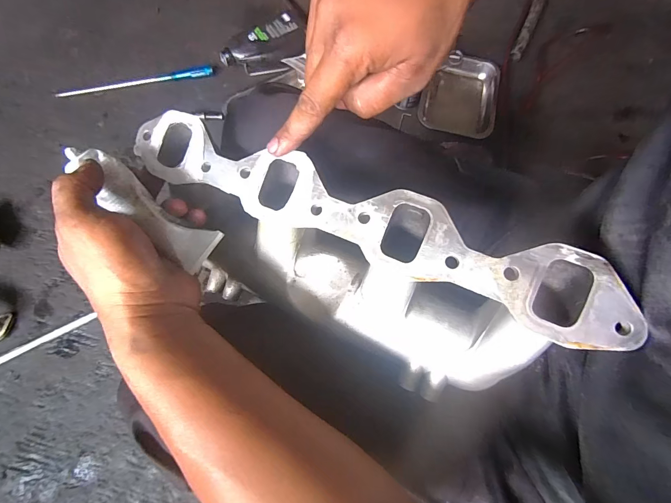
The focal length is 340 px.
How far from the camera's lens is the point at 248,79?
91.0cm

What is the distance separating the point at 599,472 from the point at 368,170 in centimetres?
26.9

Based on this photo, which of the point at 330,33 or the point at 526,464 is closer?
the point at 330,33

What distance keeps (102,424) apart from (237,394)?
0.651 meters

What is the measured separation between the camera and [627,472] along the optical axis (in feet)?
0.599

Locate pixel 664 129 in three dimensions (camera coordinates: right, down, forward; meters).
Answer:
(0.210, -0.078, 0.219)

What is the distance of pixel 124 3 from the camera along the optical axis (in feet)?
3.227

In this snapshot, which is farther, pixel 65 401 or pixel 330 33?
pixel 65 401

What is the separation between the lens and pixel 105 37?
949mm

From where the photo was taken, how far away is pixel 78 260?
0.709 ft

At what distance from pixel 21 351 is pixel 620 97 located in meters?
1.542

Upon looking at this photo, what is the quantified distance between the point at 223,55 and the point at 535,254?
0.922 metres

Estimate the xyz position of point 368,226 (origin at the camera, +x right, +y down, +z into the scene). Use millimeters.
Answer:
(24, -19, 253)

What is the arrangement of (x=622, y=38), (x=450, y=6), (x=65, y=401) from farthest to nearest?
1. (x=622, y=38)
2. (x=65, y=401)
3. (x=450, y=6)

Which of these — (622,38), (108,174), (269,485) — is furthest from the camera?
(622,38)

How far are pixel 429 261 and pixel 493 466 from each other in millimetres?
224

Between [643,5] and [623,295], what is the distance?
4.519 feet

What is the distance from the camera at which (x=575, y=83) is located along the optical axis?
0.934m

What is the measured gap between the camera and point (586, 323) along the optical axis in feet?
0.700

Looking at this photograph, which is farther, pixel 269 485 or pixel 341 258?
pixel 341 258

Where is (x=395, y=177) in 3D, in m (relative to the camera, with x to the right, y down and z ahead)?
(0.058, -0.071, 0.331)

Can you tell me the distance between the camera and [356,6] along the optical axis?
7.94 inches

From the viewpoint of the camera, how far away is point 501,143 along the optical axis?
2.889ft
